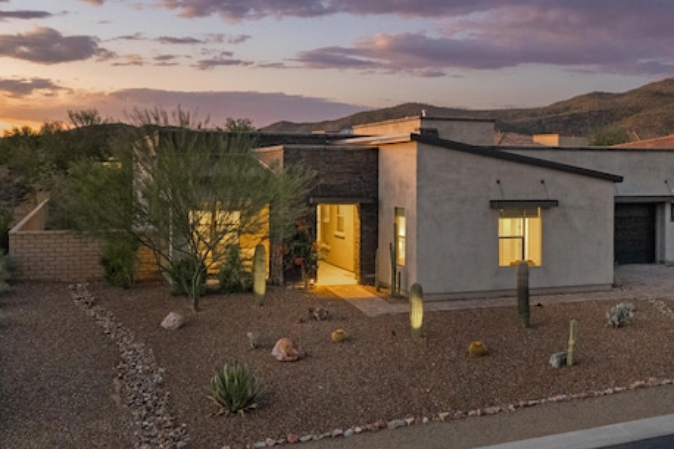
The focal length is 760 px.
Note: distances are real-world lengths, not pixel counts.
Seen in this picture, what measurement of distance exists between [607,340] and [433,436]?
5687 millimetres

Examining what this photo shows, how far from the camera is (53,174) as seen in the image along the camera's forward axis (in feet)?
122

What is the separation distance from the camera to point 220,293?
18209mm

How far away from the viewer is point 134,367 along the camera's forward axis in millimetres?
12225

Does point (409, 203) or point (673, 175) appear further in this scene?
point (673, 175)

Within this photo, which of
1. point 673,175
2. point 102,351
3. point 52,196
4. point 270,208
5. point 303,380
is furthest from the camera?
point 52,196

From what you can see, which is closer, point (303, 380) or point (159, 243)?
point (303, 380)

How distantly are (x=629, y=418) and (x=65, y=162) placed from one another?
38277 millimetres

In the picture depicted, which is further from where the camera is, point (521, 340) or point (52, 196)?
point (52, 196)

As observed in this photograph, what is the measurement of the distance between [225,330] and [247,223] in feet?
9.64

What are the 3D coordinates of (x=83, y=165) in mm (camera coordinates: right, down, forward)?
(-5992, -1394, 18524)

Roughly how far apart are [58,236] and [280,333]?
9.56m

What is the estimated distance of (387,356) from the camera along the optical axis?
483 inches

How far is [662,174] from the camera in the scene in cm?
2459

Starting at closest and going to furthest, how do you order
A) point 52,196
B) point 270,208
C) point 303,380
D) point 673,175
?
point 303,380
point 270,208
point 673,175
point 52,196

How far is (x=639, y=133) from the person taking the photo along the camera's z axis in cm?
7636

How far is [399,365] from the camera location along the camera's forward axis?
11804mm

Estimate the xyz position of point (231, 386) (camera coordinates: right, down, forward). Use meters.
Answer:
(-1.33, 2.06, 9.83)

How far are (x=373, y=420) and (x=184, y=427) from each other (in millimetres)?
2317

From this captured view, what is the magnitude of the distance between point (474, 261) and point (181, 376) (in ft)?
28.5

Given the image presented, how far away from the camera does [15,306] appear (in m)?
16.9

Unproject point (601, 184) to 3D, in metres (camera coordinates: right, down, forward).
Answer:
(6.90, -1.04, 19.57)

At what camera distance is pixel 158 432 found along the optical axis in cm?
932
